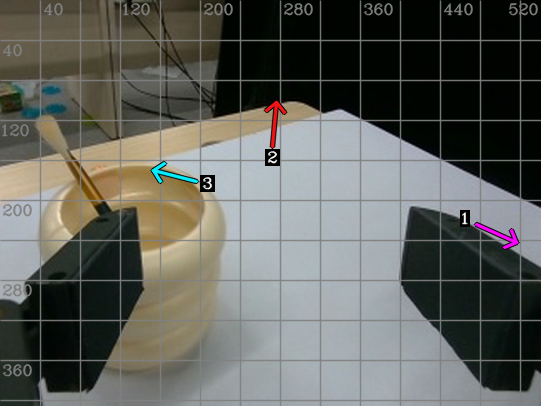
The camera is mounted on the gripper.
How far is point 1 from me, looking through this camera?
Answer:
~15.9 inches.
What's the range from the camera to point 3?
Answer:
~9.3 inches.
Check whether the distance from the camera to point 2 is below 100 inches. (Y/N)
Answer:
Y.
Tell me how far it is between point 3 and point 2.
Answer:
~49.3 inches.
